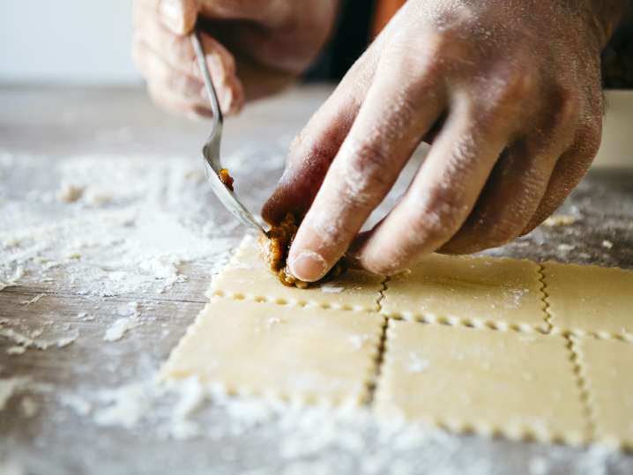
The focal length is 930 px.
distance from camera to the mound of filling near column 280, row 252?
33 cm

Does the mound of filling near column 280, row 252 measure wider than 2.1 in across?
no

